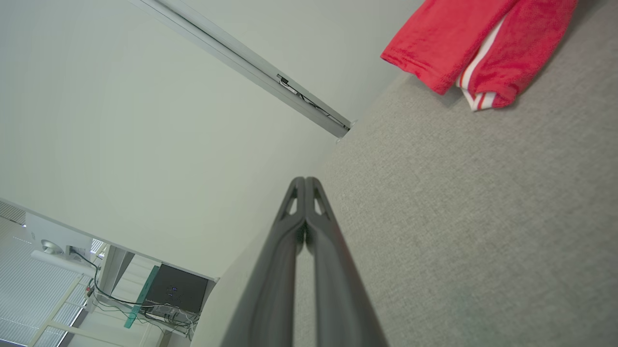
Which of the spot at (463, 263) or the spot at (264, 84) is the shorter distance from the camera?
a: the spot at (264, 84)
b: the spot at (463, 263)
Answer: b
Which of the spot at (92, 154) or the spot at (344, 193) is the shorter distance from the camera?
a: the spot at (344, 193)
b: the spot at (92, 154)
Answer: a
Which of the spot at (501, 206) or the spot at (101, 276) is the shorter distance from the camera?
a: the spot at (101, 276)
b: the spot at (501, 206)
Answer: b
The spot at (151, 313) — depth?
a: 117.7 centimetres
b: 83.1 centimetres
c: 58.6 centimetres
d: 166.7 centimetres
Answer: d
